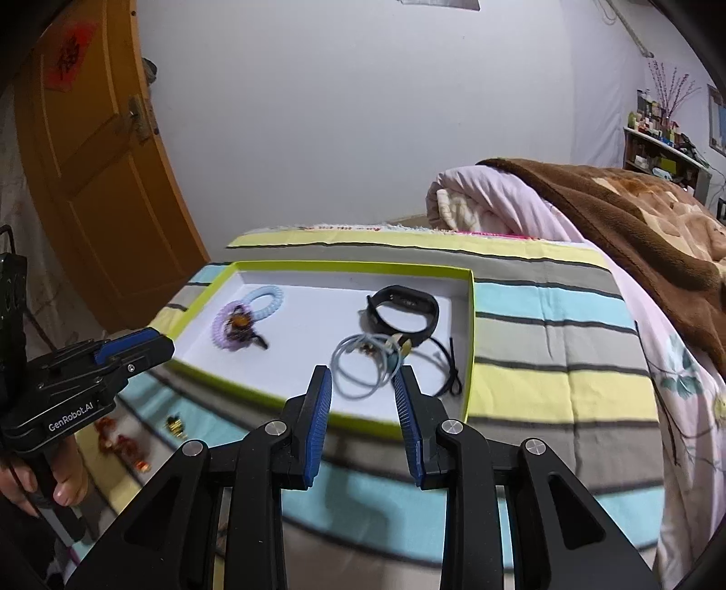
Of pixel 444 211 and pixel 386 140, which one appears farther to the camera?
pixel 386 140

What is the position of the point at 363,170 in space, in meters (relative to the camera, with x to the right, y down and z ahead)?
(0.012, -0.604, 1.157)

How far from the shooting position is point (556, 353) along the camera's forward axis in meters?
0.19

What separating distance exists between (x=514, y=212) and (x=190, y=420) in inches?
22.05

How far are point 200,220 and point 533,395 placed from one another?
1463 mm

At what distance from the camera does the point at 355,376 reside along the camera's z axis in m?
0.21

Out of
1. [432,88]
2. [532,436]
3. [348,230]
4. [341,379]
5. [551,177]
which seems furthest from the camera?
[432,88]

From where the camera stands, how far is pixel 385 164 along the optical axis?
1149 millimetres

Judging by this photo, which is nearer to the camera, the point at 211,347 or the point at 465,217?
the point at 211,347

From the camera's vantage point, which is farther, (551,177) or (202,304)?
(551,177)

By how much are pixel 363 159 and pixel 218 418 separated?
1.19 meters

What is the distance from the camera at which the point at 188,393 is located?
0.718ft

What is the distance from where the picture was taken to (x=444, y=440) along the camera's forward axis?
7.3 cm

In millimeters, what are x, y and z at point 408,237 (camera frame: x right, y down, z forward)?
(61, -87, 354)

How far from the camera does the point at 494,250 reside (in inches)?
12.04

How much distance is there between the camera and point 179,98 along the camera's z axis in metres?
0.78

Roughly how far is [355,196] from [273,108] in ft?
1.83

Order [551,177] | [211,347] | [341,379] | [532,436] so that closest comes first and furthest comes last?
[532,436], [341,379], [211,347], [551,177]

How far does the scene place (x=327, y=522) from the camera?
0.13m

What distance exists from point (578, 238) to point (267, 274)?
0.47 m

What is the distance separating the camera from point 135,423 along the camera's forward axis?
19.4 cm

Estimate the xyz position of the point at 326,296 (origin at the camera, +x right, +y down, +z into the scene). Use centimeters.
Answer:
(-3.7, -0.9, 29.1)

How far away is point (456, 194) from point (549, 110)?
1210mm
